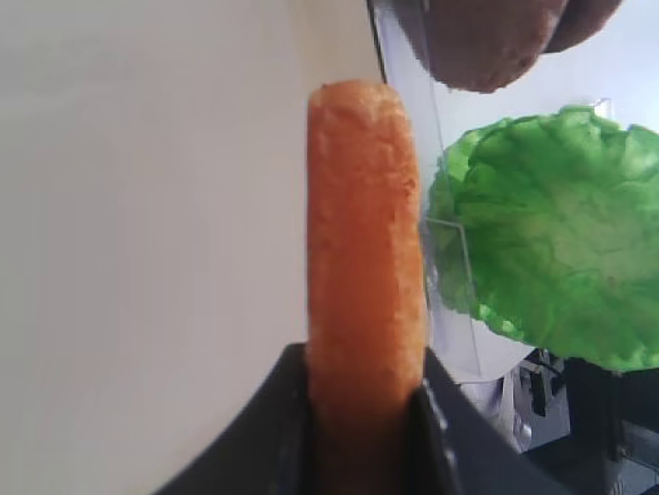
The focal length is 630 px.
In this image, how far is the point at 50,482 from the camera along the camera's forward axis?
0.21 metres

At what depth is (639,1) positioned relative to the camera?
15.18 inches

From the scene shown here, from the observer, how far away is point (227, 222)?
0.739ft

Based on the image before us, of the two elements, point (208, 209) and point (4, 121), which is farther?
point (208, 209)

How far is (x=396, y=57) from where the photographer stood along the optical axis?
25.3 centimetres

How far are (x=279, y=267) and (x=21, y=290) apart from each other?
89mm

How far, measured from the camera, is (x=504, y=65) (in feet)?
0.67

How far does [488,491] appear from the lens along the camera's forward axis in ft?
0.23

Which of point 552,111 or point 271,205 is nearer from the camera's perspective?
point 271,205

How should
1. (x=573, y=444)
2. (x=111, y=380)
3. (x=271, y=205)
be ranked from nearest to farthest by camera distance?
1. (x=111, y=380)
2. (x=271, y=205)
3. (x=573, y=444)

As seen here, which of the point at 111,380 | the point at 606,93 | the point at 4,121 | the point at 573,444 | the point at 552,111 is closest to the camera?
the point at 4,121

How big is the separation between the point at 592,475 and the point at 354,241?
0.45m

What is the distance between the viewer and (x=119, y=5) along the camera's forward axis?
18.8 centimetres

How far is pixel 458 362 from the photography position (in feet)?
1.00

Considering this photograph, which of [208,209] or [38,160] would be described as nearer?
[38,160]

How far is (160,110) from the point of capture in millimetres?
202

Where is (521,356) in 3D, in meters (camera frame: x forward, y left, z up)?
(0.384, -0.117, -0.066)

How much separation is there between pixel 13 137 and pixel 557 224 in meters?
0.20

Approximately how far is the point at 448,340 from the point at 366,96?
223 mm

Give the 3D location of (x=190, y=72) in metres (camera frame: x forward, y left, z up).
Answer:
(0.205, 0.045, 0.057)

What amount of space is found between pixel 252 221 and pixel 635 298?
15.6 cm

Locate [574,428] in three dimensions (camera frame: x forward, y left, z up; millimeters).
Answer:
(469, -181, -134)

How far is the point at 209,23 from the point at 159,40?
18 mm
